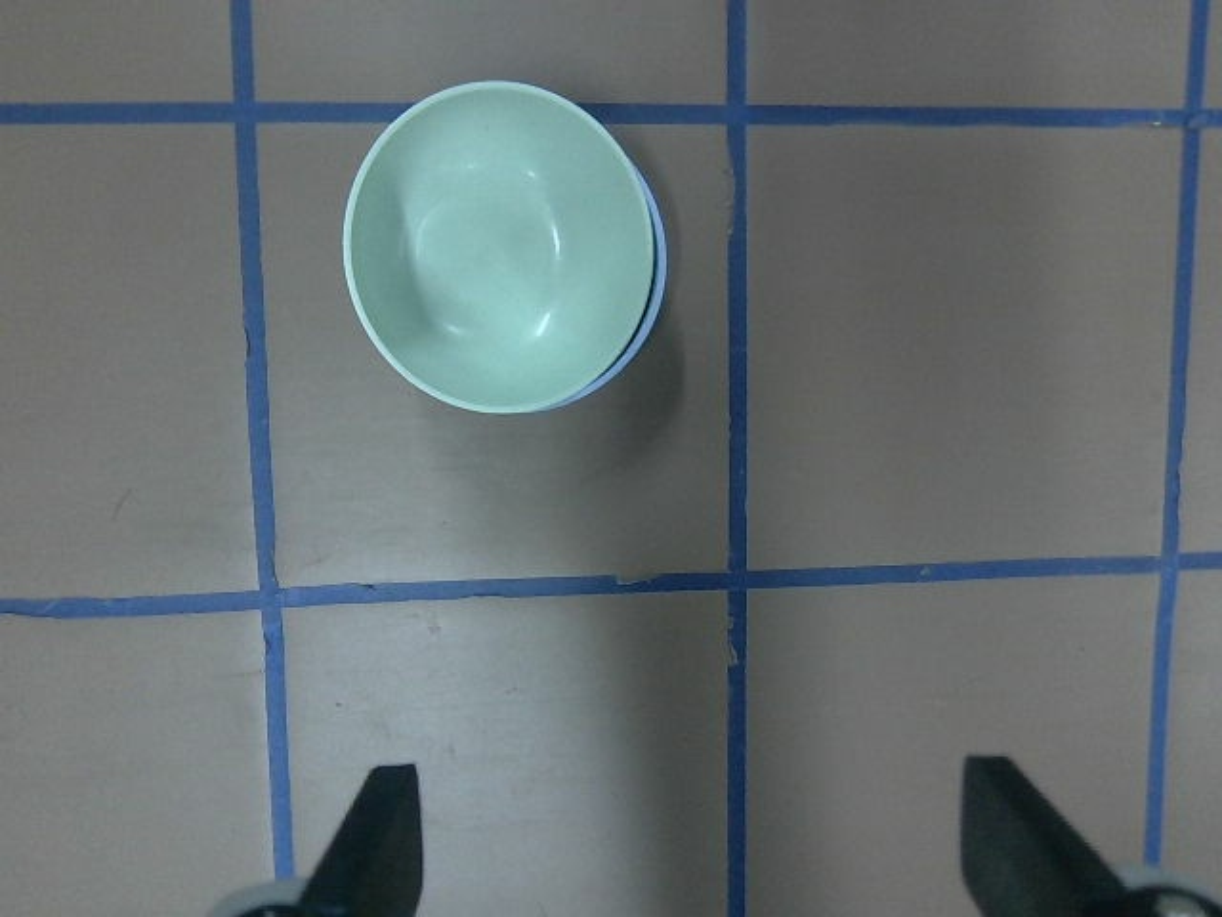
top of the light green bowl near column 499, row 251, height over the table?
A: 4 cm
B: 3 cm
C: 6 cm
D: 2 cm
C
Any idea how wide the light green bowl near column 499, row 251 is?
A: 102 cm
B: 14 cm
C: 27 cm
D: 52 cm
B
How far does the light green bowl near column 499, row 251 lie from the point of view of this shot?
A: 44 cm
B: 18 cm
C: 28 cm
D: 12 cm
A
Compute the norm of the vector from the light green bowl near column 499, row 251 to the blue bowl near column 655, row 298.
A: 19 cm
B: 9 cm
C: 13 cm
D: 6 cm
B
